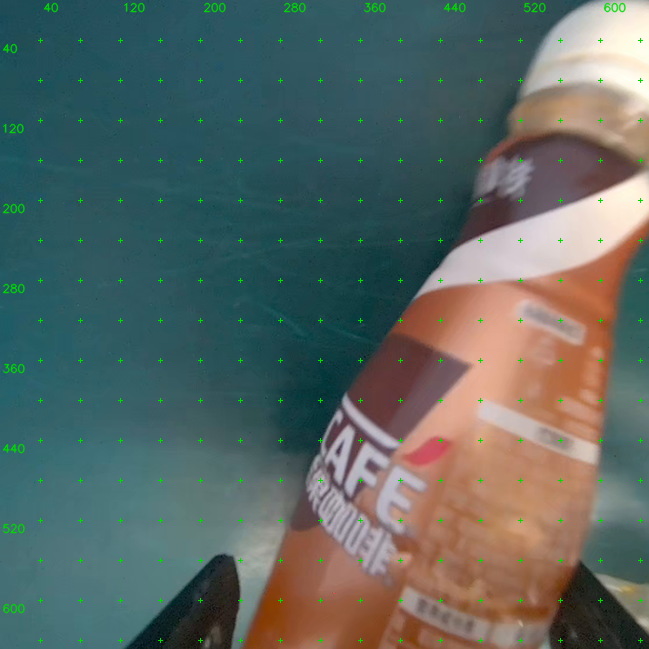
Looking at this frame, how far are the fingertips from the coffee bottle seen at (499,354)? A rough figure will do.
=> About 6 cm straight-line.
